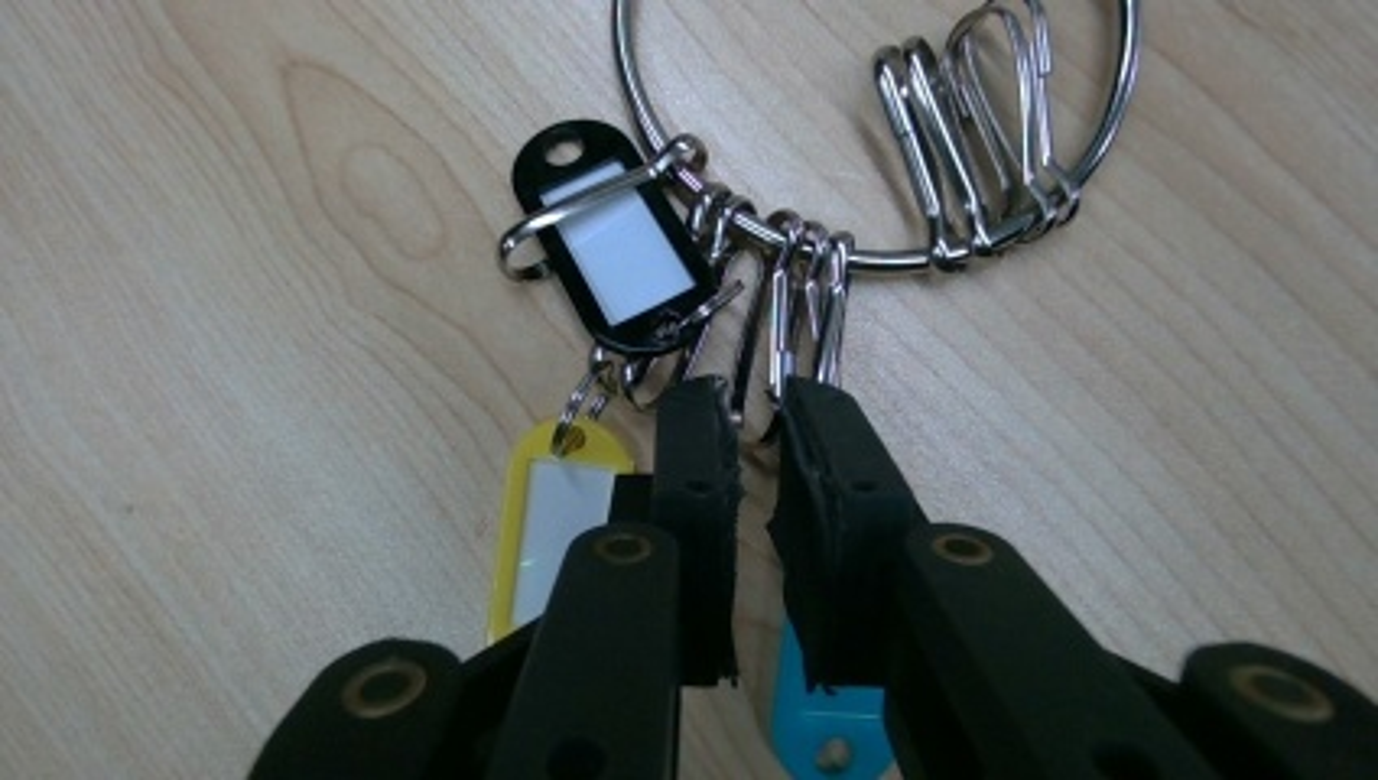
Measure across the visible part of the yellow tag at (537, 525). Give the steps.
Real span ~ 3.8 cm
Endpoints: (487, 620), (594, 420)
Apparent span = sqrt((594 - 487)**2 + (620 - 420)**2) = 227 px
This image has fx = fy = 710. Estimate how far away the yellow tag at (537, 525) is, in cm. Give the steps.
Depth = focal length * real span / apparent span = 710 * 3.8 / 227 = 11.9 cm
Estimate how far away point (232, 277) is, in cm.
12.3
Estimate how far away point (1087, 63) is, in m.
0.120
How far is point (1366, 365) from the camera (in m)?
0.116
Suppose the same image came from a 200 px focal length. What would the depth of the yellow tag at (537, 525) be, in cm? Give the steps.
Depth = focal length * real span / apparent span = 200 * 3.8 / 227 = 3.3 cm
